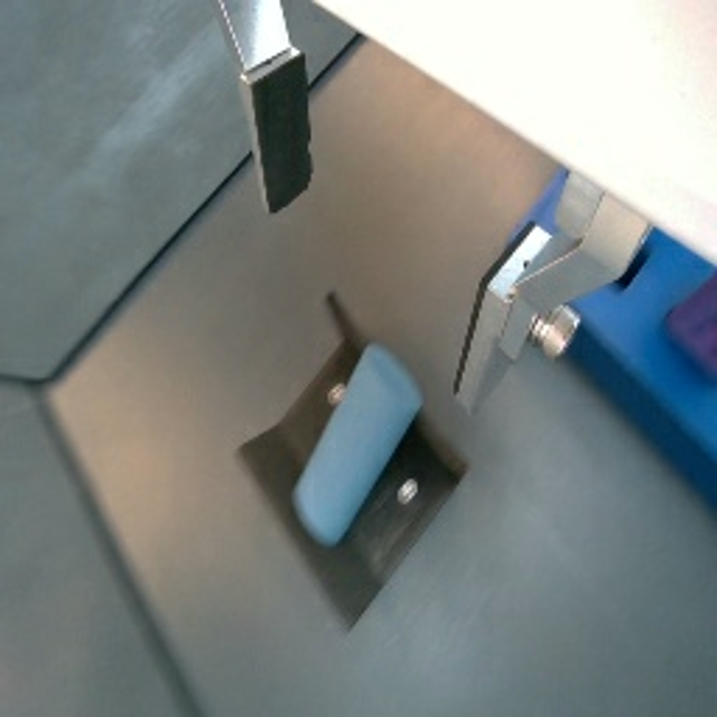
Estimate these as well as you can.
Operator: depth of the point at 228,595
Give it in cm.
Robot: approx. 32.6 centimetres
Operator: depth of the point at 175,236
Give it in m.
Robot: approx. 0.401 metres
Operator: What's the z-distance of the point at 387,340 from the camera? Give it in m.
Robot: approx. 0.350 metres
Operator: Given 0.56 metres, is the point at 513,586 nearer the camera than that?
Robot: yes
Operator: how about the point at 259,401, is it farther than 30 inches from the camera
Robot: no
